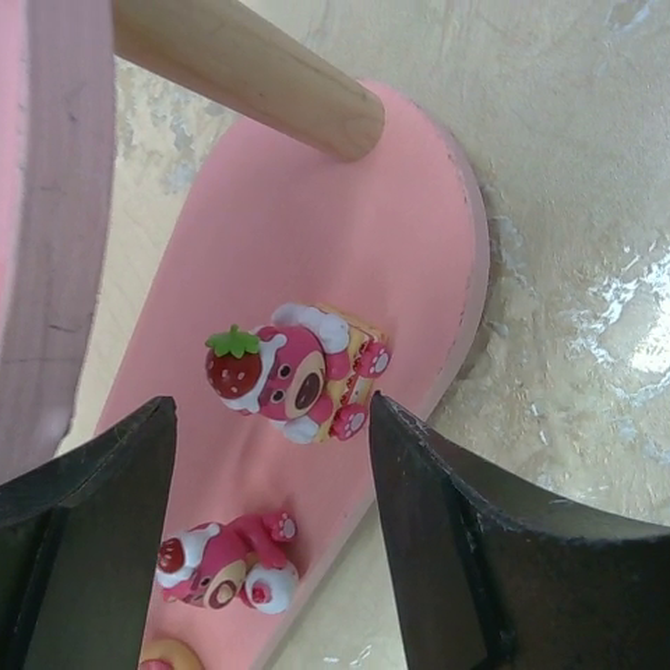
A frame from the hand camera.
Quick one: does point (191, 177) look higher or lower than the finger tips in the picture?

higher

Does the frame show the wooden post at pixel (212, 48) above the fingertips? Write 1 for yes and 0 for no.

1

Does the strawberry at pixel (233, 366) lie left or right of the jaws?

left

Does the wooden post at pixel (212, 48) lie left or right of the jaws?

left

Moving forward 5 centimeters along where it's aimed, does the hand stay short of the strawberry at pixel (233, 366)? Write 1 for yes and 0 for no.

0

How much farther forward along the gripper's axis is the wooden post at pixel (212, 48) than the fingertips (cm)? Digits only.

8.8

